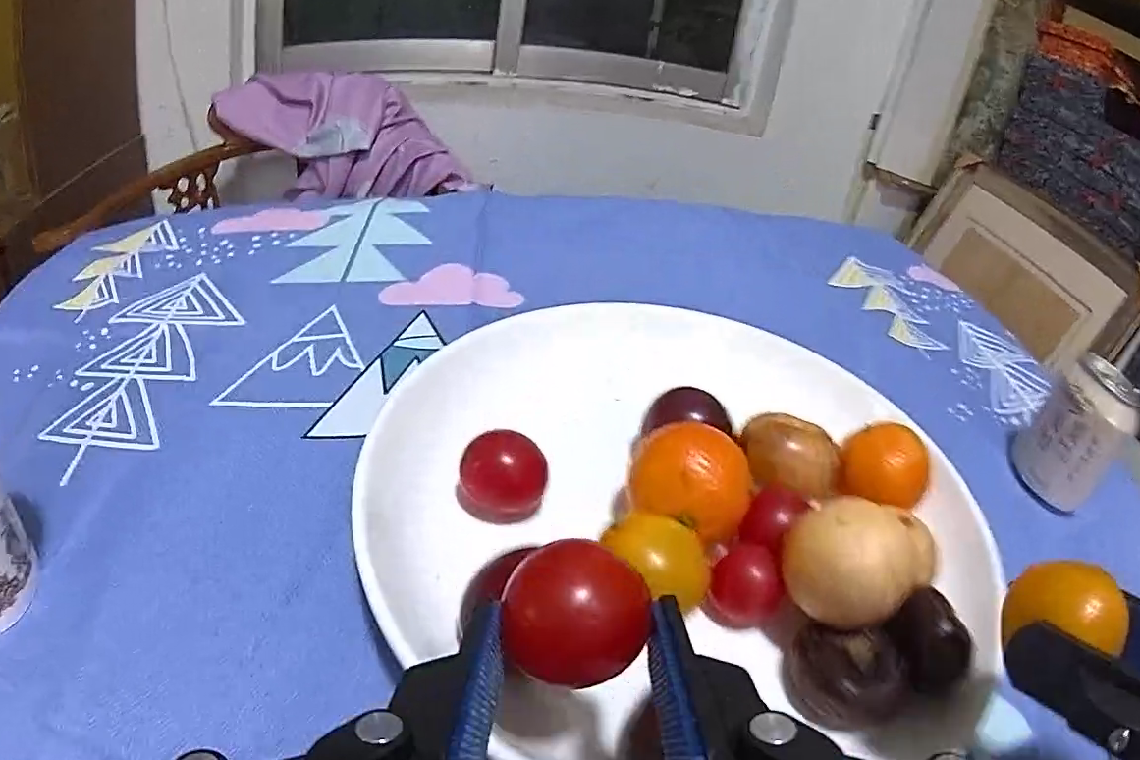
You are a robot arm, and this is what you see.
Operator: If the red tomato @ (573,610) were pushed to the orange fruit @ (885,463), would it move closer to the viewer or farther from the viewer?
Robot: farther
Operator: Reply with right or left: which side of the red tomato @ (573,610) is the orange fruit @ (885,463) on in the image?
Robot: right
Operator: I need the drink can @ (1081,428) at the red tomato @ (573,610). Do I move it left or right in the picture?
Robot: left
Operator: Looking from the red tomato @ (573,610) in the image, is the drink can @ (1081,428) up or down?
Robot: up
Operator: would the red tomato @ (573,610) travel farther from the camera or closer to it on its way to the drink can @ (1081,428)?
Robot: farther
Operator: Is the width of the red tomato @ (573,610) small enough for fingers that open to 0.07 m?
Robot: Yes.
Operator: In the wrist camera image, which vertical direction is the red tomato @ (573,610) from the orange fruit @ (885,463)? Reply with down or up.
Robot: down
